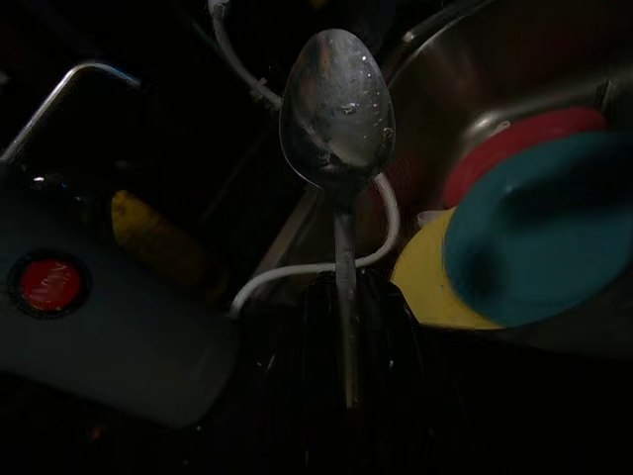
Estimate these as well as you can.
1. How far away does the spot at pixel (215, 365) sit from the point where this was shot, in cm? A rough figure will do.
around 34 cm
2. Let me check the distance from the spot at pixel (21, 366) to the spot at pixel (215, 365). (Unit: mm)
around 137 mm
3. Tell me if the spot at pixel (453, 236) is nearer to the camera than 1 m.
yes
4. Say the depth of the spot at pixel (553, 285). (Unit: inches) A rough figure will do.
around 14 in
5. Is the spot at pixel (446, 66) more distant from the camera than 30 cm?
yes
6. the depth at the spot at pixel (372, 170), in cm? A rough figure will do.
around 13 cm
